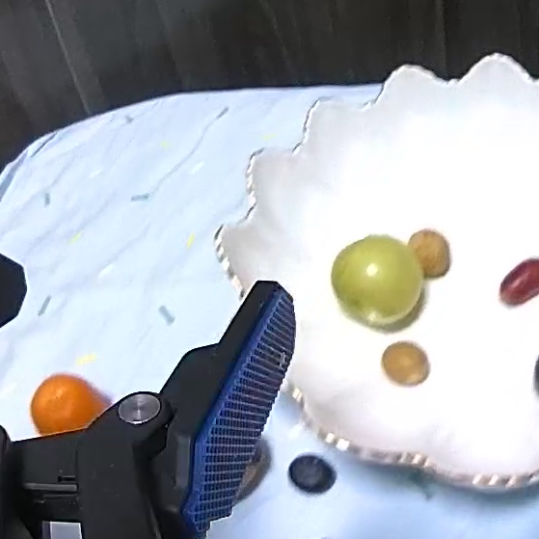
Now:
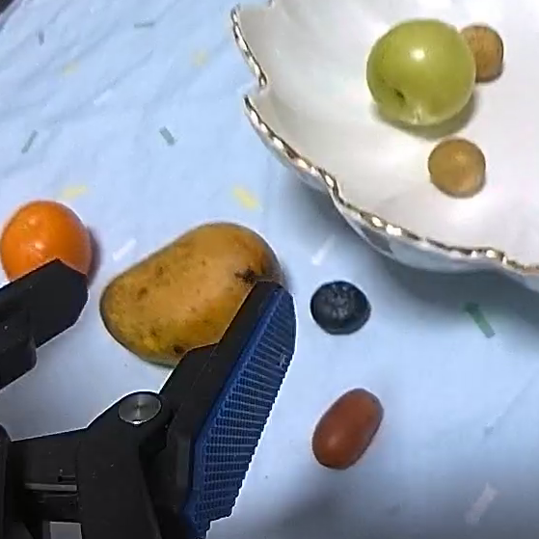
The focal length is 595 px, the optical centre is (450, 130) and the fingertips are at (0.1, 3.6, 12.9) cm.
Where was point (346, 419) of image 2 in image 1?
out of view
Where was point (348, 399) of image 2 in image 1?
out of view
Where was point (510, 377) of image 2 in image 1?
[444, 532]
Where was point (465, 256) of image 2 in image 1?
[396, 460]
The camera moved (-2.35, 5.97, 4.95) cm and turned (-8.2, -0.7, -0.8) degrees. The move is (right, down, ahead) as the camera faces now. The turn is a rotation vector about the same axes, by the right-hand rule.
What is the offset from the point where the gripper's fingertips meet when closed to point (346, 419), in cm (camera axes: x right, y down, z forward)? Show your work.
Same point in image 1: out of view, so can't triangulate
Depth ≈ 17.5 cm
Right of the camera ≈ -3.4 cm
Down from the camera ≈ 9.4 cm
From the fingertips = (right, down, depth) - fingertips = (-3.4, 9.4, 17.5) - (0.1, 3.6, 12.9) = (-3.5, 5.8, 4.6) cm
Between the fingers? no
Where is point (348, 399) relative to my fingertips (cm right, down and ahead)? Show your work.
Same point in image 1: out of view, so can't triangulate
Depth ≈ 18.1 cm
Right of the camera ≈ -3.4 cm
Down from the camera ≈ 8.9 cm
From the fingertips = (right, down, depth) - fingertips = (-3.4, 8.9, 18.1) - (0.1, 3.6, 12.9) = (-3.5, 5.3, 5.2) cm
Between the fingers? no
